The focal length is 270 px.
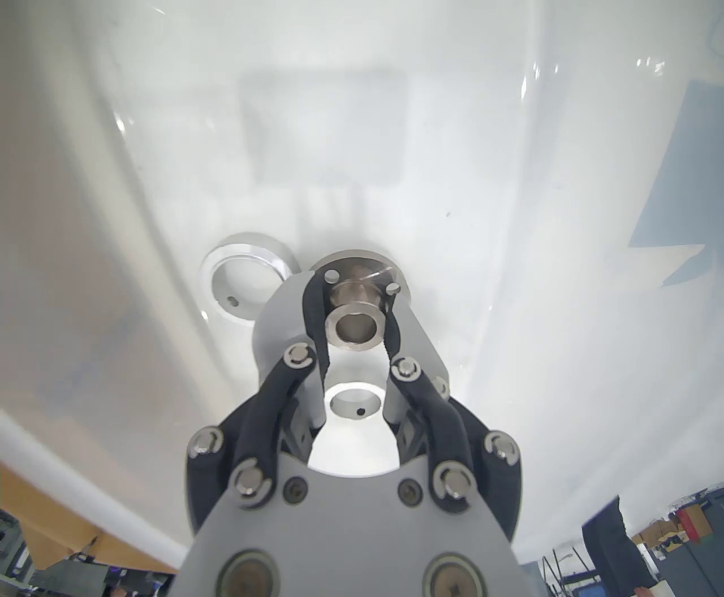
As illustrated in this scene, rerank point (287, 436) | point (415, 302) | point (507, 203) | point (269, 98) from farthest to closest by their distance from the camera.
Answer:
point (415, 302)
point (507, 203)
point (269, 98)
point (287, 436)

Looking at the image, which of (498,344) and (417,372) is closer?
(417,372)

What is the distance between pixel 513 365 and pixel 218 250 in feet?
0.658

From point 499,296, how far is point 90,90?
21.5cm

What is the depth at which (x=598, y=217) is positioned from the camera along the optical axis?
13.0 centimetres

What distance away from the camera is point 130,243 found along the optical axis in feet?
0.420

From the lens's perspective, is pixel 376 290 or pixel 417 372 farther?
pixel 376 290

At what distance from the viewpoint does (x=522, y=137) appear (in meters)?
0.111

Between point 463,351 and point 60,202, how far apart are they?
8.66 inches

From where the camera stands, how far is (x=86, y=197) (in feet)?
0.356

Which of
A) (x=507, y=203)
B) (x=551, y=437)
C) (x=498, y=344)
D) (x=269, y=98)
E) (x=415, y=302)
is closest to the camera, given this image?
(x=269, y=98)

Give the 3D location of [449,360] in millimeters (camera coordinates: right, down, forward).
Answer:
(66, 40, 183)

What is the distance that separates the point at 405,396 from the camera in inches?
3.20

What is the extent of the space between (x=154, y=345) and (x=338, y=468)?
213 mm

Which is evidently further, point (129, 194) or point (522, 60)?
point (129, 194)

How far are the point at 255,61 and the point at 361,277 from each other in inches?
3.66

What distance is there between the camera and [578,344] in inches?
7.07

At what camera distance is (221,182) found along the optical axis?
119 millimetres

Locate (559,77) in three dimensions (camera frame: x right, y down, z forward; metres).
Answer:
(0.081, -0.089, 0.098)

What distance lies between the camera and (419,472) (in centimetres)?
6.2

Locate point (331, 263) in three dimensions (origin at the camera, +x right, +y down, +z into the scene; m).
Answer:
(-0.010, -0.018, 0.131)

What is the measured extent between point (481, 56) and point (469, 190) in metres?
0.050

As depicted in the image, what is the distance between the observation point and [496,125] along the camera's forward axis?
0.355 ft
